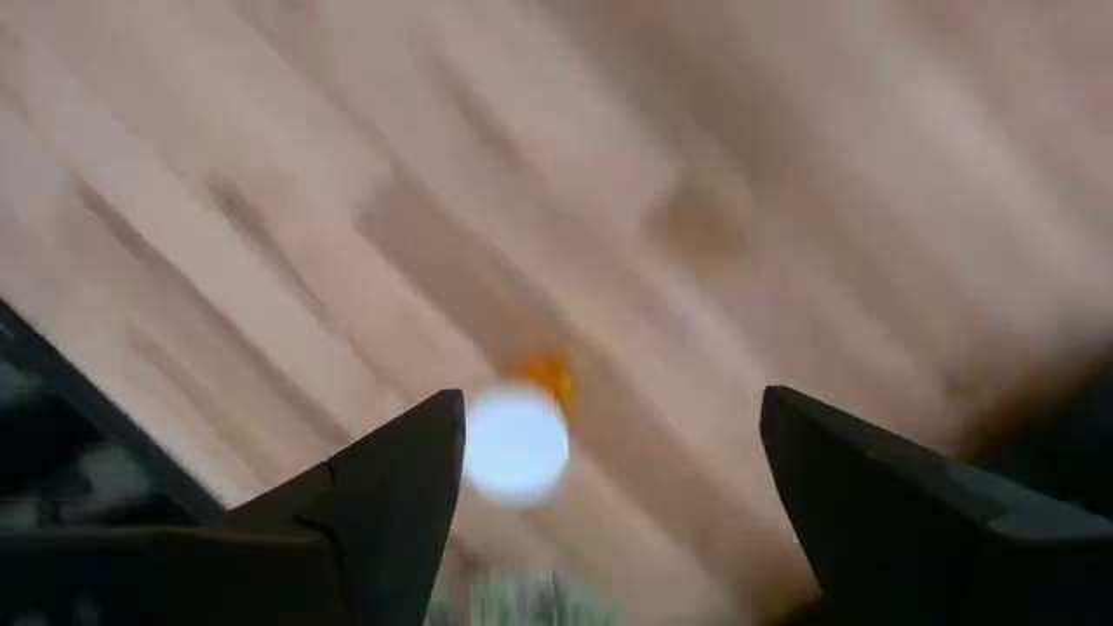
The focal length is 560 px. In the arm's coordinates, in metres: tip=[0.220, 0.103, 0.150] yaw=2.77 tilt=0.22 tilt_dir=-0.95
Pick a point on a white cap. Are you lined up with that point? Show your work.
White cap: pixel (515, 449)
Where the gripper would land: (654, 271)
Gap right in the picture: about -0.050 m
Gap up in the picture: about -0.062 m
Picture right, in the arm's axes = (cos(yaw), sin(yaw)) = (cos(2.77), sin(2.77)) = (-0.932, 0.363)
Picture up, in the arm's axes = (-sin(yaw), cos(yaw)) = (-0.363, -0.932)
Move = gap right * picture right + gap up * picture up = -0.050 * (-0.932, 0.363) + (-0.062) * (-0.363, -0.932) = (0.069, 0.040) m
Target = tip + move = (0.220, 0.103) + (0.069, 0.040) = (0.289, 0.143) m
Length of the move = sqrt(0.069^2 + 0.040^2) = 0.080 m
Lined up (within 0.02 m)? 0.080 >= 0.02, so no
